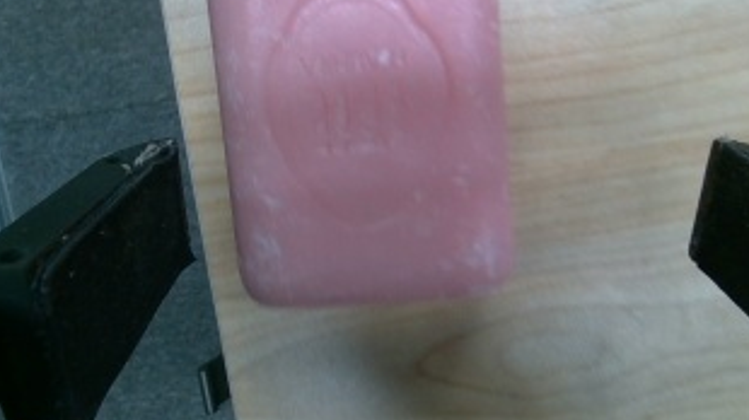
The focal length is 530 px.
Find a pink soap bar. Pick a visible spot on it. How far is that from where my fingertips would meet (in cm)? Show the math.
Where the fingertips would meet: at (429, 184), depth ≈ 11.4 cm
Pink soap bar: at (356, 90), depth ≈ 9.2 cm
Ahead = object depth − fingertip depth = 9.2 − 11.4 = -2.2 cm
Right of the fingertips ≈ -1.5 cm
Down from the fingertips ≈ -1.8 cm
Total distance = √(ahead² + right² + down²) = √((-2.2)² + (-1.5)² + (-1.8)²) = 3.2 cm
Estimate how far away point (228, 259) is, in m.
0.128
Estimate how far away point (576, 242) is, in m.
0.123
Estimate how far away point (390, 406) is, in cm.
12.8
